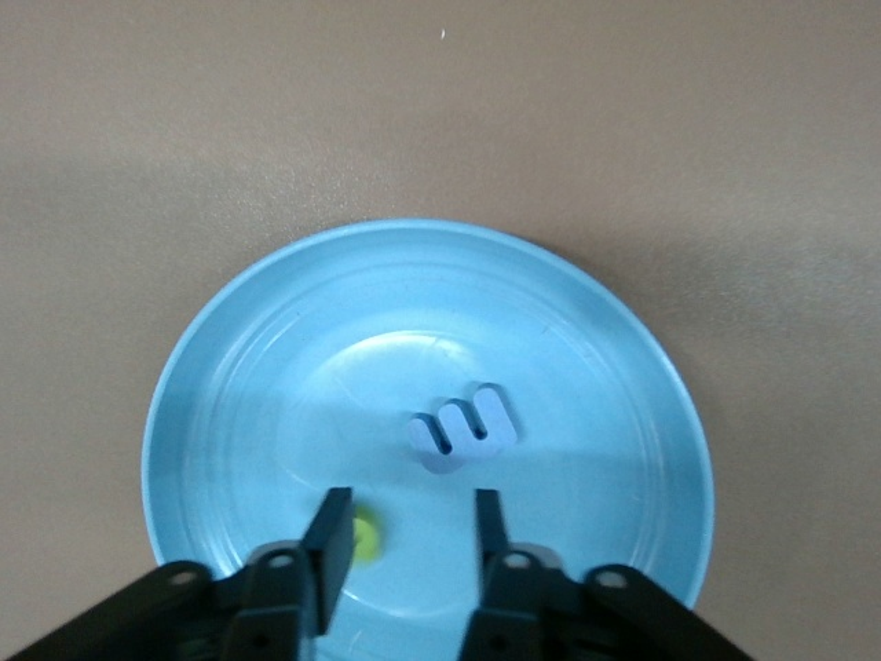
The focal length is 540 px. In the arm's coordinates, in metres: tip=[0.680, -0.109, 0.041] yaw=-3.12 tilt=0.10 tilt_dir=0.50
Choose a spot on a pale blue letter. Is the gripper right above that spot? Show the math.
Pale blue letter: pixel (464, 428)
Spot straight below the gripper: (426, 488)
Gap right in the image ~ 0.015 m
Gap up in the image ~ 0.025 m
Image right, in the arm's axes = (cos(yaw), sin(yaw)) = (cos(-3.12), sin(-3.12)) = (-1.000, -0.022)
Image up, in the arm's axes = (-sin(yaw), cos(yaw)) = (0.022, -1.000)
Move = gap right * image right + gap up * image up = 0.015 * (-1.000, -0.022) + 0.025 * (0.022, -1.000) = (-0.014, -0.025) m
Target = tip + move = (0.680, -0.109) + (-0.014, -0.025) = (0.666, -0.134) m
Distance to move = sqrt((-0.014)**2 + (-0.025)**2) = 0.029 m
Lined up (within 0.02 m)? 0.029 >= 0.02, so no
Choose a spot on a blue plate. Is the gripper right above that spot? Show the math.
Blue plate: pixel (249, 415)
Spot straight below the gripper: (426, 488)
Gap right in the image ~ -0.065 m
Gap up in the image ~ 0.029 m
Image right, in the arm's axes = (cos(yaw), sin(yaw)) = (cos(-3.12), sin(-3.12)) = (-1.000, -0.022)
Image up, in the arm's axes = (-sin(yaw), cos(yaw)) = (0.022, -1.000)
Move = gap right * image right + gap up * image up = -0.065 * (-1.000, -0.022) + 0.029 * (0.022, -1.000) = (0.066, -0.028) m
Target = tip + move = (0.680, -0.109) + (0.066, -0.028) = (0.746, -0.137) m
Distance to move = sqrt(0.066**2 + (-0.028)**2) = 0.072 m
Lined up (within 0.02 m)? 0.072 >= 0.02, so no
